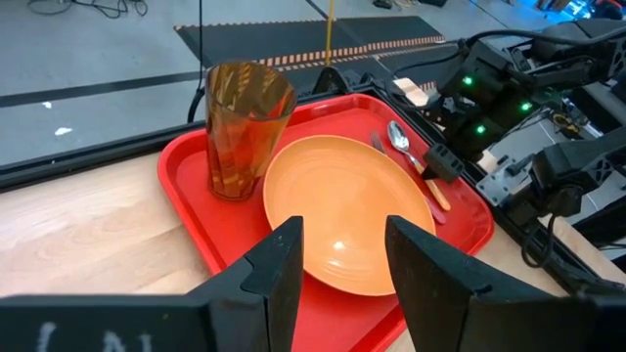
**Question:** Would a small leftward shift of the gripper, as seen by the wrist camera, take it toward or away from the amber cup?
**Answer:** toward

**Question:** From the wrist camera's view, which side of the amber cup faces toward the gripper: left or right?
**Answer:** right

